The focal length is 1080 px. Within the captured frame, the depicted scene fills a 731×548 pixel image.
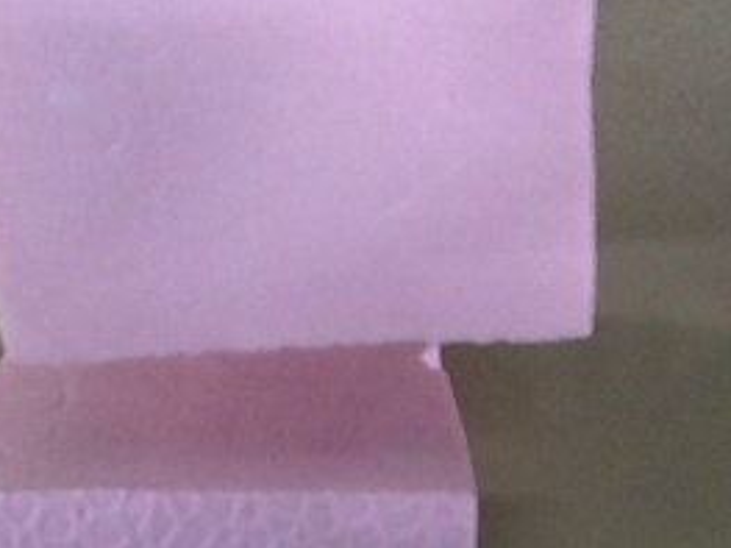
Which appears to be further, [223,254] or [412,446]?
[412,446]

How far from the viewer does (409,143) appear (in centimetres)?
9.5

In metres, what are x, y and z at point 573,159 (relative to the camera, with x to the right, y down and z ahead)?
(0.018, -0.010, 0.096)

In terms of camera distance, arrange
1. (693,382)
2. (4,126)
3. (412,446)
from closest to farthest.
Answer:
(4,126), (412,446), (693,382)

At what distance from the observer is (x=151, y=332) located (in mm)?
103

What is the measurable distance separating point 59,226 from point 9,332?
0.01m

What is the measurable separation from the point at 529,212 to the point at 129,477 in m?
0.05

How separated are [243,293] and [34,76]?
0.090ft

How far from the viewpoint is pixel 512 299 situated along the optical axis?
0.10 metres

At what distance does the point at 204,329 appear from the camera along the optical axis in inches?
4.06

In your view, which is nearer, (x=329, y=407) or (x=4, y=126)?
(x=4, y=126)

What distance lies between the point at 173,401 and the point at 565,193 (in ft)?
0.19

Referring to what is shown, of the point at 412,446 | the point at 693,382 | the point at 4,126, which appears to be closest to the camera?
the point at 4,126

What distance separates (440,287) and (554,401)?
0.08 m

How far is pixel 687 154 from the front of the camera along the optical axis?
0.517 ft

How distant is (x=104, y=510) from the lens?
0.369 ft

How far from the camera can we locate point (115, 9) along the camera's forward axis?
3.54 inches

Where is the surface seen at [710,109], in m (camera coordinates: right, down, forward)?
(0.048, -0.023, 0.155)

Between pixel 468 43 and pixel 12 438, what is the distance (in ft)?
0.23

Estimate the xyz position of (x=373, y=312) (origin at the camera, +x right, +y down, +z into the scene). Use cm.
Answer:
(0.1, 0.4, 10.2)

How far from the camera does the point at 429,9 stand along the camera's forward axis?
0.09 m

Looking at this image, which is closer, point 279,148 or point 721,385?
point 279,148

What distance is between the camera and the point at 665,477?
0.591ft
